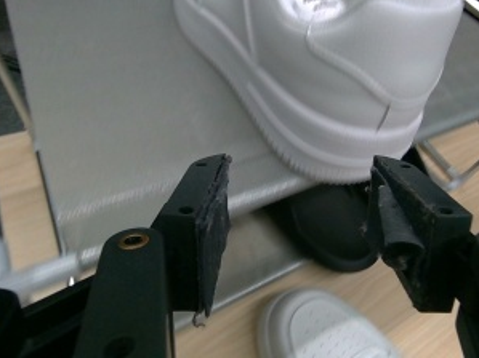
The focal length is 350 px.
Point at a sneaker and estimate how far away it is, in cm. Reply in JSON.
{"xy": [311, 326], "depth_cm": 27.8}
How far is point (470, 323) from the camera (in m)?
0.068
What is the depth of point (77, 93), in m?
0.206
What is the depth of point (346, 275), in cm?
37.3
